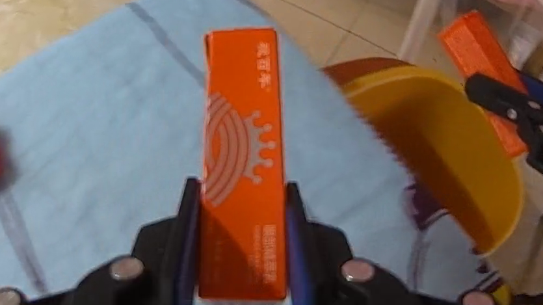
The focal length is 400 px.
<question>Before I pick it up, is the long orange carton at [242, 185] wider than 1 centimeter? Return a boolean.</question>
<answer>true</answer>
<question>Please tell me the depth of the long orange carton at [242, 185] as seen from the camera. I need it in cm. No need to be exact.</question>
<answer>11</answer>
